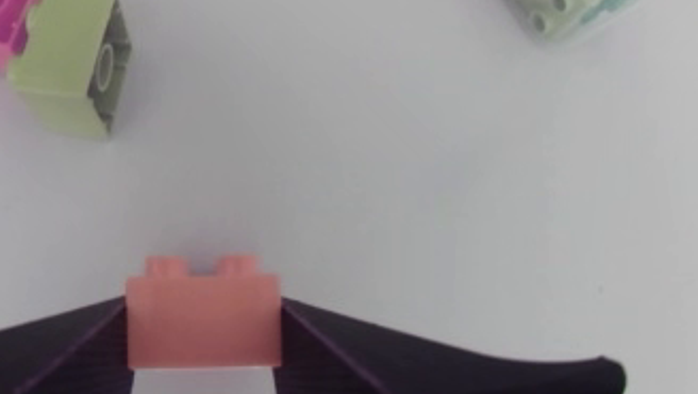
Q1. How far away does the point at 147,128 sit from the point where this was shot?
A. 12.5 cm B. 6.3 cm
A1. A

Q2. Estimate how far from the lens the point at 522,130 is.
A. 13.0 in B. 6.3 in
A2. B

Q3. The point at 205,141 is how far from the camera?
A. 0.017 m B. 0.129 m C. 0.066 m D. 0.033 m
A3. B

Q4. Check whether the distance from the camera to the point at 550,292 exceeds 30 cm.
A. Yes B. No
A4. B

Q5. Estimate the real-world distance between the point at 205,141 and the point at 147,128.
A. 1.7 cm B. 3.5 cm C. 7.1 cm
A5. A

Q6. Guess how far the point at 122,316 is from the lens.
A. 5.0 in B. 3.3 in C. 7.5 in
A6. B

